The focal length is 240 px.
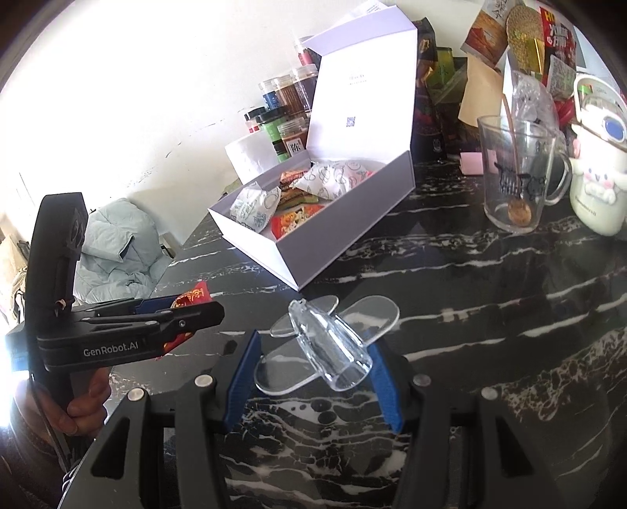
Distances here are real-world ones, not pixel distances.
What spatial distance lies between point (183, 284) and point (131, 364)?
145mm

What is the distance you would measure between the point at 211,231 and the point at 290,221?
21.1 centimetres

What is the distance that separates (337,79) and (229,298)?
41.2 cm

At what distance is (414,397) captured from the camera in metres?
0.067

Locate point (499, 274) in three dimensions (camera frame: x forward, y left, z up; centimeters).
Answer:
(16.5, -16.5, -0.3)

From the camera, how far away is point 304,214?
295 mm

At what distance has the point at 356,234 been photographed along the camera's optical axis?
26.0 cm

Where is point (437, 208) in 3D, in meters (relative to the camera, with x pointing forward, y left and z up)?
(0.259, -0.154, 0.077)

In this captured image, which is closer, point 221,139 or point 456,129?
point 456,129

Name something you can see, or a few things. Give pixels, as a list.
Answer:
- glass mug (517, 176)
- white cartoon mug (596, 188)

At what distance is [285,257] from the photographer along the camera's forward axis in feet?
0.701

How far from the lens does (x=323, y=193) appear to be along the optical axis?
32.9cm

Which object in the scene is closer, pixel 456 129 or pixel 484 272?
pixel 484 272

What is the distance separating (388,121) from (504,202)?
0.195 metres

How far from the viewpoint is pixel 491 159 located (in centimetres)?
16.0

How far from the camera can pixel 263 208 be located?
0.318 metres

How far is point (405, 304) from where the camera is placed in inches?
7.24

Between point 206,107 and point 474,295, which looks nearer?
point 474,295
